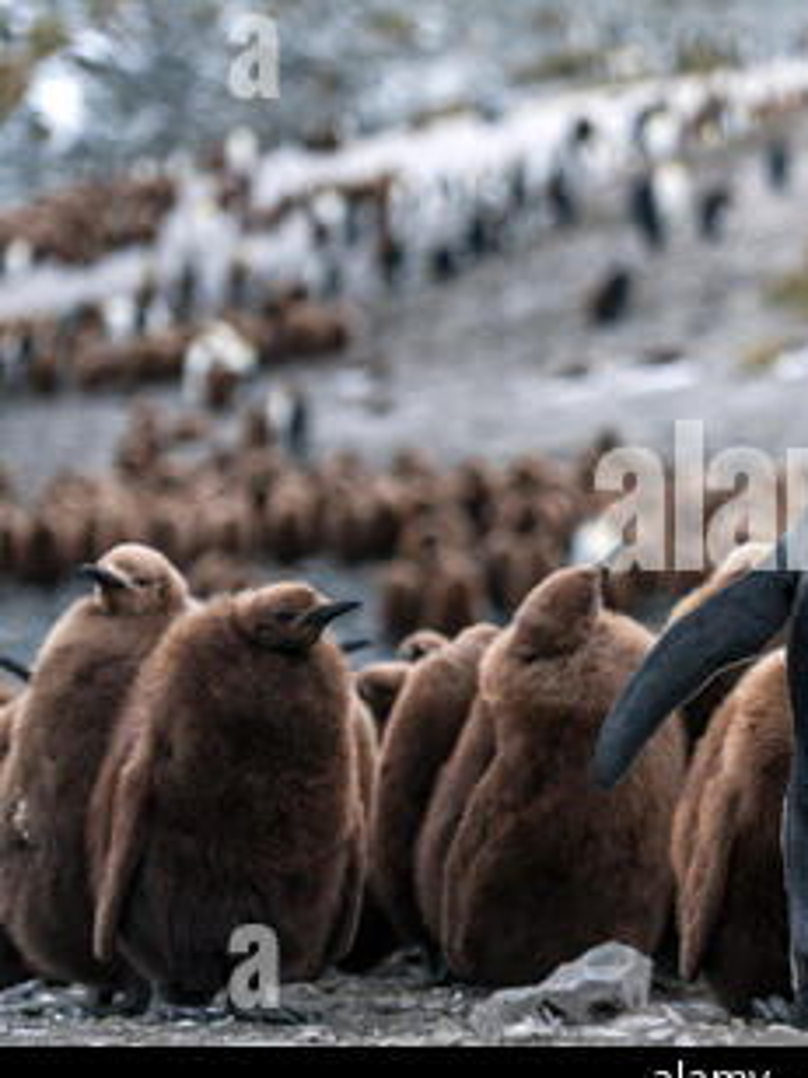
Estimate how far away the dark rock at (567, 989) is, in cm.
632.4
